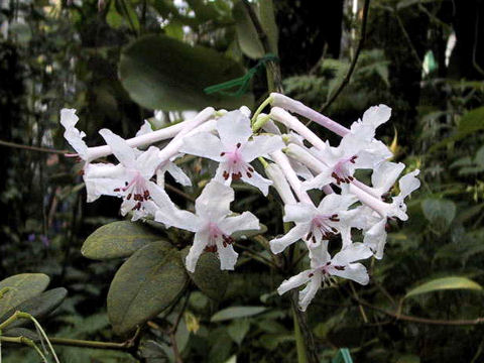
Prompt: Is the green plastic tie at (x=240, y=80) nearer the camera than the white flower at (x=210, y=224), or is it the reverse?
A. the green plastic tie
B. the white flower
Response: B

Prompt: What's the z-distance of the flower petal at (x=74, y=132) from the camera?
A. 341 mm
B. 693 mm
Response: A

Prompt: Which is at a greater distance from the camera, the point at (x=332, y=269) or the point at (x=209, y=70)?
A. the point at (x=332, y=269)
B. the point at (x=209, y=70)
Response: B

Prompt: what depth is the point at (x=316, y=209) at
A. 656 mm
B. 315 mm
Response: B

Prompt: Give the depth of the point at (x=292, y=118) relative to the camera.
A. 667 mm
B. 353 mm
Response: B

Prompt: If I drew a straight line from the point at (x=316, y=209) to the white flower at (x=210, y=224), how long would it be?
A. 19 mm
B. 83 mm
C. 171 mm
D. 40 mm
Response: D

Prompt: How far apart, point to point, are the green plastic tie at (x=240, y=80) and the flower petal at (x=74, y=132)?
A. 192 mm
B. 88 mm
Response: B

